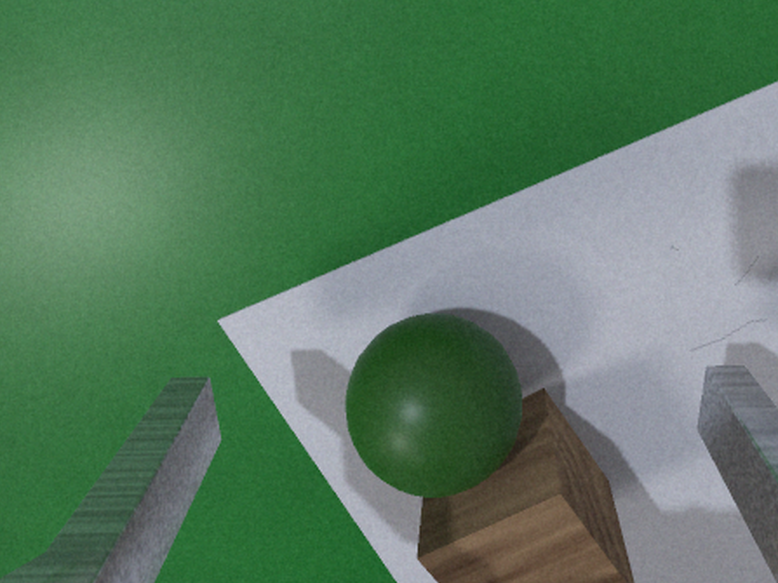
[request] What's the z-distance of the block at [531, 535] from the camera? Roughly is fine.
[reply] 15 centimeters or so.
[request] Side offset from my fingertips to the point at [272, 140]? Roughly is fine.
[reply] Just about 4 centimeters to the left.
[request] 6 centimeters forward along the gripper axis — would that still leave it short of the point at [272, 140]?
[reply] No.
